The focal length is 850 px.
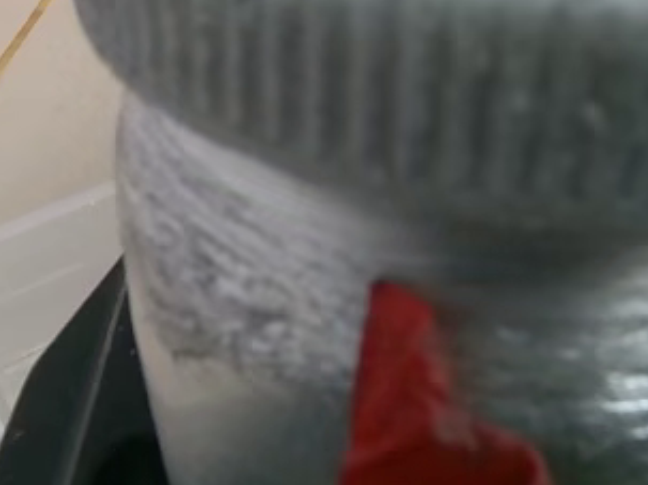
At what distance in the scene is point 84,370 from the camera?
0.229ft

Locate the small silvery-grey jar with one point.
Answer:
(578,357)

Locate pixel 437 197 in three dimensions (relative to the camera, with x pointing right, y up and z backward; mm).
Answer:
(7, 3, -51)

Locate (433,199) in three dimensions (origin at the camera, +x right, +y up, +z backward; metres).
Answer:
(0.007, 0.003, -0.051)

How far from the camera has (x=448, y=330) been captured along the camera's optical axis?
56mm

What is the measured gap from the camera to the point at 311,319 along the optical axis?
0.058 m

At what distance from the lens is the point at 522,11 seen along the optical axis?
1.70 inches

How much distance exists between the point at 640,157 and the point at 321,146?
18 mm

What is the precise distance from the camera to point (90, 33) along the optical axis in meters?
0.058

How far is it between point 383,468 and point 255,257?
17 mm

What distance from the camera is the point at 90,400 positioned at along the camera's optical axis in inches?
2.63

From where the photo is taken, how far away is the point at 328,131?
0.050 m

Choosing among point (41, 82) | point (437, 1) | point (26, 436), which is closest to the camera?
point (437, 1)

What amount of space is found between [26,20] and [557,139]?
40.3 centimetres

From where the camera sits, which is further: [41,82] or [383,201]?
[41,82]

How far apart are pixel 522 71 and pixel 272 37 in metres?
0.014

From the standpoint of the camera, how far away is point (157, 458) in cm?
6.5

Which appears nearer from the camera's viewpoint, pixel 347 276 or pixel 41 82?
pixel 347 276
